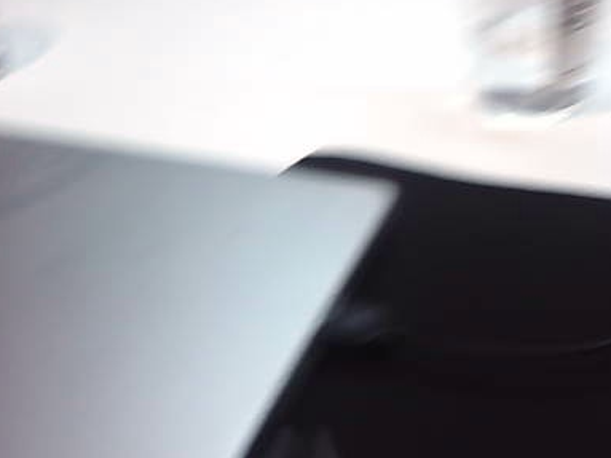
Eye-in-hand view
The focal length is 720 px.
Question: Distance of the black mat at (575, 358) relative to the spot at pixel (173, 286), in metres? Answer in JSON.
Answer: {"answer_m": 0.149}

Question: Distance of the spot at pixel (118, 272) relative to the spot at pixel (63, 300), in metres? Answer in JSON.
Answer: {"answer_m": 0.022}

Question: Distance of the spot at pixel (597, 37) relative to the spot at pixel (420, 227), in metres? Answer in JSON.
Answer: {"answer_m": 0.136}

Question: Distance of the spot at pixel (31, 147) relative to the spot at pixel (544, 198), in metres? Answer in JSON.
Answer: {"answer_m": 0.252}

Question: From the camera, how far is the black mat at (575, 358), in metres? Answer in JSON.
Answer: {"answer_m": 0.248}

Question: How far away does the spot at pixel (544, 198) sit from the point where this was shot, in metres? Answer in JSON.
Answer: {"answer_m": 0.313}

